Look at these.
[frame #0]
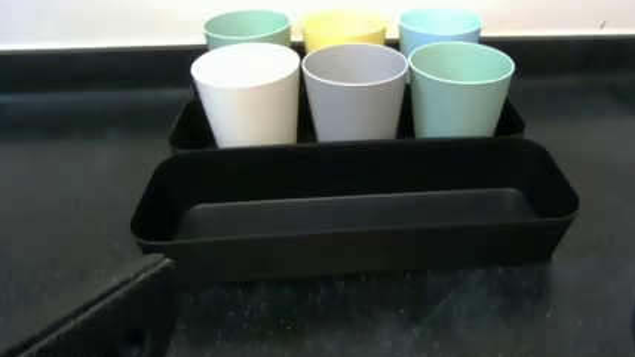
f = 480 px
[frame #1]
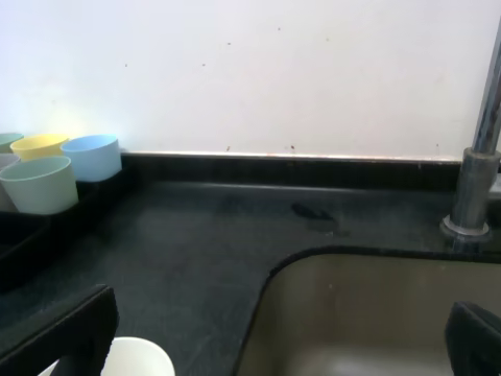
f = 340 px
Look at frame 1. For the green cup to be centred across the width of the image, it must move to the right.
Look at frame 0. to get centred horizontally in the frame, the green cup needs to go left.
